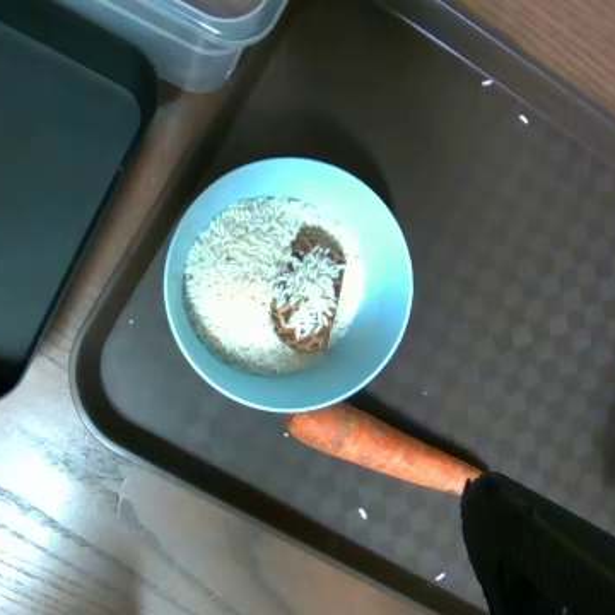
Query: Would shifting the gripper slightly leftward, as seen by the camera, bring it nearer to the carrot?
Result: no
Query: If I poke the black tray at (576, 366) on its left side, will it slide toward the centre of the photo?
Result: no
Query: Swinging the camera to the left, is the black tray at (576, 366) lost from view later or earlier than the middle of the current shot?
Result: earlier
